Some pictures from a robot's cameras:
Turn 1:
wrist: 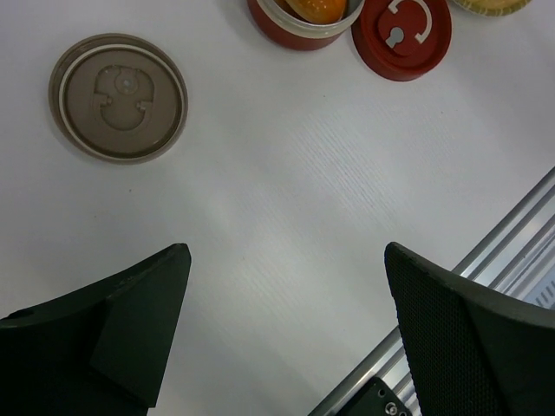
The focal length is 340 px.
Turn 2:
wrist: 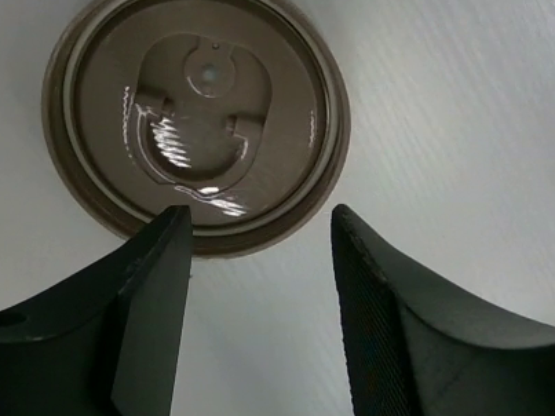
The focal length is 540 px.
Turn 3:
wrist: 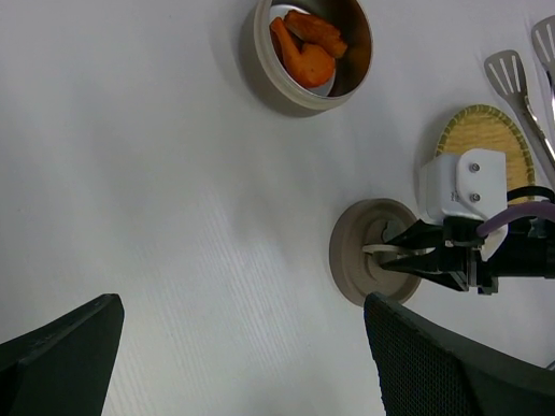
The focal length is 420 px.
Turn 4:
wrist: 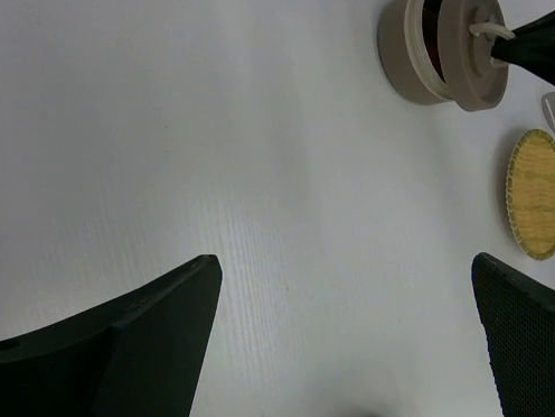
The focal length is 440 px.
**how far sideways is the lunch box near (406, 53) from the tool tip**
58 millimetres to the right

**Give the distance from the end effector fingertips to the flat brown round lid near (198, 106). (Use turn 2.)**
76 millimetres

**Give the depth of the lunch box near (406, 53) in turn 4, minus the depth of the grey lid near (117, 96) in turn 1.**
85 millimetres

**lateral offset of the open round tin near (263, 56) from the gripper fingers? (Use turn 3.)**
19 millimetres to the right

